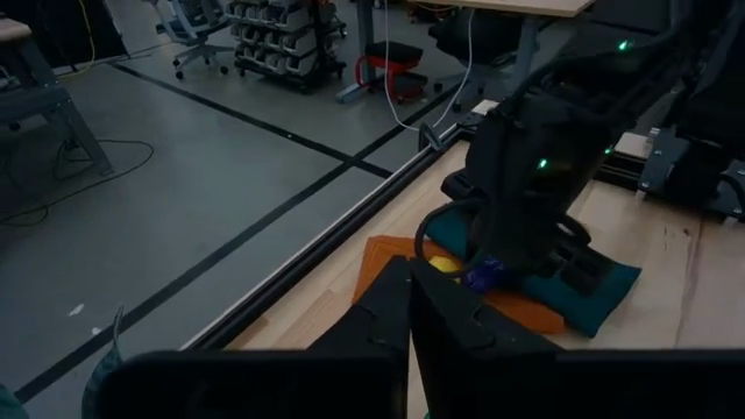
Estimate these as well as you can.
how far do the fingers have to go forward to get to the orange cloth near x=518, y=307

Around 0.265 meters

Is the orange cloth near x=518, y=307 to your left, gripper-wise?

Nope

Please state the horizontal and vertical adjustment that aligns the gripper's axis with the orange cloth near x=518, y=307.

Right 0.151 meters; down 0.189 meters

